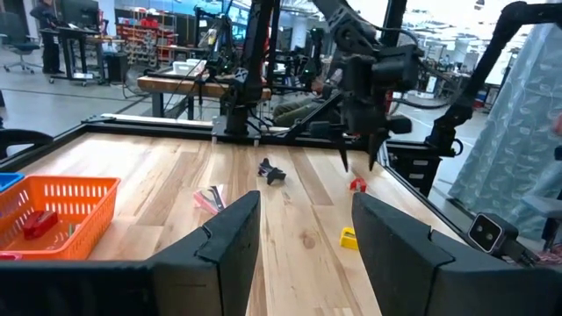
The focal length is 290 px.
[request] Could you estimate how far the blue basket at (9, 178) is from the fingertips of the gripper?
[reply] roughly 42.1 cm
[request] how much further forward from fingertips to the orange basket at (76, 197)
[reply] Close to 23.9 cm.
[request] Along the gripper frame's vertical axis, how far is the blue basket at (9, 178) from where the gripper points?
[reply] Move 8.4 cm down.
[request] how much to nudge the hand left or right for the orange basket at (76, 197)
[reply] Maybe 28.7 cm left.
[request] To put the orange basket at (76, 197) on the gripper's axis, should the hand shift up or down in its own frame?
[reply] Shift down.
